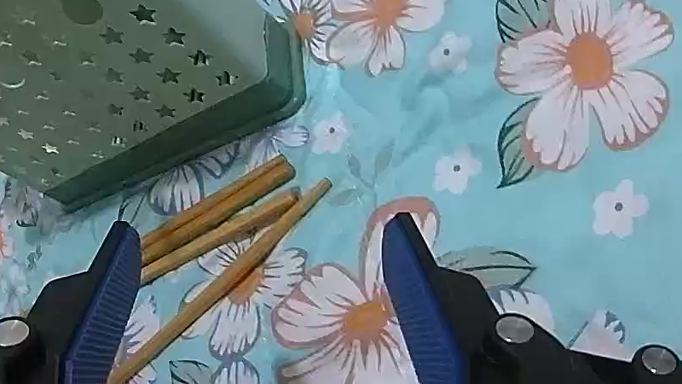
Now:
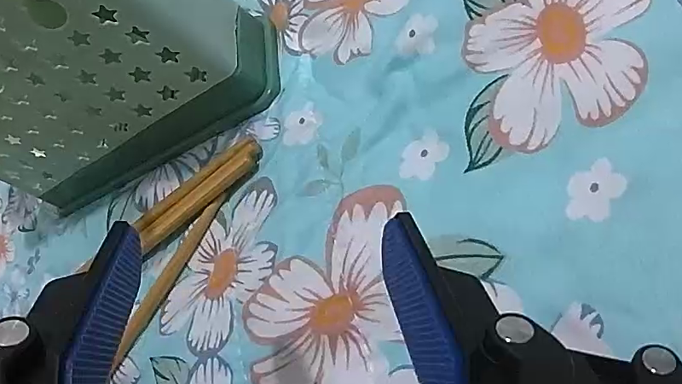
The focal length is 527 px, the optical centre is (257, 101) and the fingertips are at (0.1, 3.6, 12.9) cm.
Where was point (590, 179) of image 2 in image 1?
[615, 199]
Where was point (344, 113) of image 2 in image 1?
[375, 125]
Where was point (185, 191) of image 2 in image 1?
[222, 196]
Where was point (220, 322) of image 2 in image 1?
[246, 326]
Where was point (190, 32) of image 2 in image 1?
[224, 36]
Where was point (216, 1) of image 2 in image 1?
[246, 6]
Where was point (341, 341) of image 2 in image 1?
[373, 346]
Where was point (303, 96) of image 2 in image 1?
[331, 105]
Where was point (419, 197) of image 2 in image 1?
[452, 210]
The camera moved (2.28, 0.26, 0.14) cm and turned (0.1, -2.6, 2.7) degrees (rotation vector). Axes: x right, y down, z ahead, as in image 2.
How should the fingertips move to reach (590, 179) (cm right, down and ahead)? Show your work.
Same point in image 1: (615, 199)
Lens distortion: too large to triangulate
Depth by eye ~ 12.3 cm
Right of the camera ~ 9.2 cm
Down from the camera ~ 2.2 cm
Offset = (right, down, depth) - fingertips = (9.2, 2.2, 12.3) - (0.1, 3.6, 12.9) = (9.1, -1.4, -0.6) cm
Between the fingers? no
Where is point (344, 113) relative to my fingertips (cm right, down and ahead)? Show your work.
Same point in image 1: (375, 125)
Lens distortion: small
With the camera's turn undone = (375, 125) rotated by (-0.1, 2.6, -2.7) degrees = (401, 120)
Parallax in x = 401 - 344 = 57 px
Pixels from centre = 401 - 257 = 144 px
Depth = (focal length * move right - pixels from centre * move ahead) / parallax = (527 * 2.28 - 144 * 0.14) / 57 = (1201.56 - 20.16) / 57 = 1181.4 / 57 = 20.7 cm
Right of the camera = (x - centre x) * depth / focal length = (344 - 257) * 20.7 / 527 = 3.4 cm
Down from the camera = (y - centre y) * depth / focal length = (113 - 101) * 20.7 / 527 = 0.5 cm
Offset = (right, down, depth) - fingertips = (3.4, 0.5, 20.7) - (0.1, 3.6, 12.9) = (3.3, -3.1, 7.8) cm
Between the fingers? no
